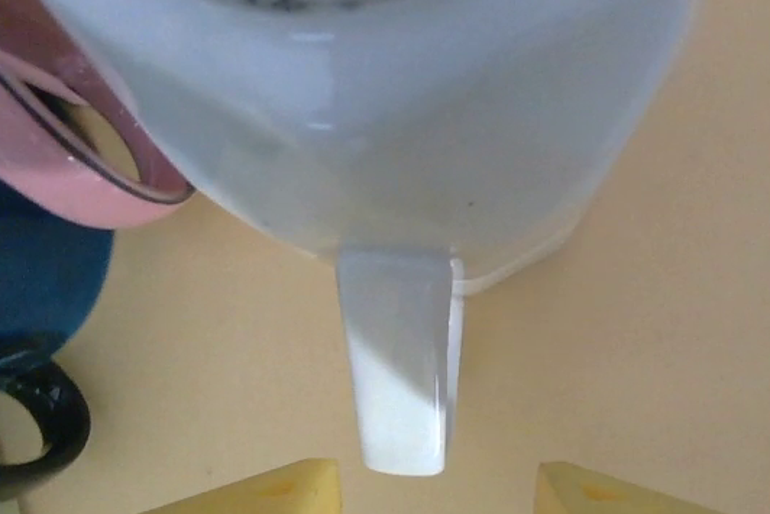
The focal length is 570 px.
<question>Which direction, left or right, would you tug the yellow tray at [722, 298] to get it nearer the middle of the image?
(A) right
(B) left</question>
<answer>(B)</answer>
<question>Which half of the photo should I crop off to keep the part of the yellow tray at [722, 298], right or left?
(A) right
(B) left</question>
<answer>(B)</answer>
